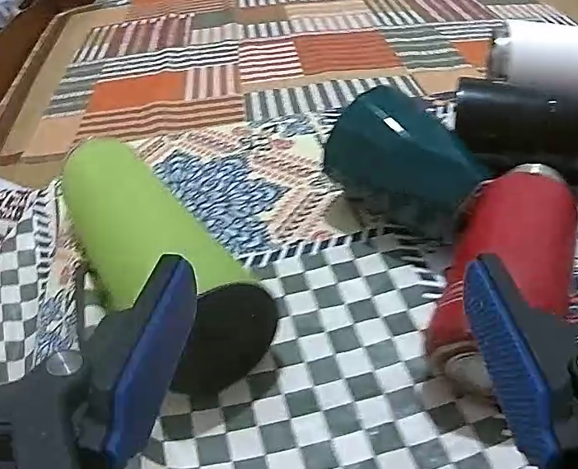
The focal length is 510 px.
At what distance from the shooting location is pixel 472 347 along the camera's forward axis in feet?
0.643

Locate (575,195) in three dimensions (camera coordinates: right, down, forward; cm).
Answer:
(19.6, -2.0, 30.8)

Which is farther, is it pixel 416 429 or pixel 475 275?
pixel 416 429

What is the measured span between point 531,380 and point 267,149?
0.327 metres

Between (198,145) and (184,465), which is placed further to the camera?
(198,145)

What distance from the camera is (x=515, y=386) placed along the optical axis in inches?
3.32

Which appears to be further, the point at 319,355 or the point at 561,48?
the point at 561,48

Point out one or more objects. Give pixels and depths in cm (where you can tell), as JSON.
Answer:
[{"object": "lime green tumbler", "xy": [157, 246]}, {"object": "red flask", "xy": [510, 253]}, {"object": "dark teal faceted cup", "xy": [401, 160], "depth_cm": 26.9}]

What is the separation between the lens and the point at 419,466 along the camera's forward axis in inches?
7.79

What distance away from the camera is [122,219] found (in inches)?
9.65

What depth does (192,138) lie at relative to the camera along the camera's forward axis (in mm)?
407

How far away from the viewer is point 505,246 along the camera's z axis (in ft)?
0.685

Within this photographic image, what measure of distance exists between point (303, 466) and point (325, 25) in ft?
3.175

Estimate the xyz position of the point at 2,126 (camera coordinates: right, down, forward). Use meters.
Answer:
(-0.521, -0.168, 0.792)

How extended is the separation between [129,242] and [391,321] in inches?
5.36

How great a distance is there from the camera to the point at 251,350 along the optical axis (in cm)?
23.5

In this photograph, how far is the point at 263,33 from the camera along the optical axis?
989 millimetres

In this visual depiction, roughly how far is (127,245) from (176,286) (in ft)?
0.444
